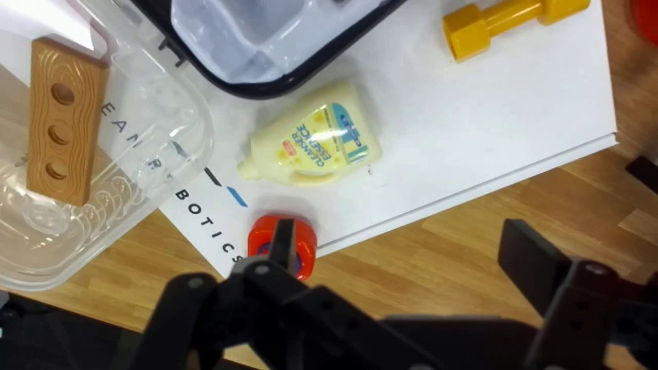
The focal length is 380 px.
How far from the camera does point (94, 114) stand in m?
0.238

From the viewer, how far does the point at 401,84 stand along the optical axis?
245 millimetres

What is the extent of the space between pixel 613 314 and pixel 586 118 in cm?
20.7

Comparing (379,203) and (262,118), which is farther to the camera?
(379,203)

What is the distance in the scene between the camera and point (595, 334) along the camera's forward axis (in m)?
0.082

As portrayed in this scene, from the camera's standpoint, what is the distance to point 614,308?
9.1 centimetres

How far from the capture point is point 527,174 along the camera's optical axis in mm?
276

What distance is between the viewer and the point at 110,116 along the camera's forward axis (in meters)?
0.252

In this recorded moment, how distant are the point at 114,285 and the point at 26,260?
0.788 ft

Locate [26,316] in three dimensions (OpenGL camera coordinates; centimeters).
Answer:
(-144.3, -62.3, -180.7)

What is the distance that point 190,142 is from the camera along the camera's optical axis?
10.28 inches

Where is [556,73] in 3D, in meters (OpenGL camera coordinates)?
(0.143, 0.071, -0.237)

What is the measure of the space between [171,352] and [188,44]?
153 mm

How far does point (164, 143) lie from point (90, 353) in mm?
2202

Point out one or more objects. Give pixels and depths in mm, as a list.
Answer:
- pale yellow bottle-shaped container (318, 139): 235 mm

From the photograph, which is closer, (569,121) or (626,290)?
(626,290)

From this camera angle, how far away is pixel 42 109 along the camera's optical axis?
0.233 m
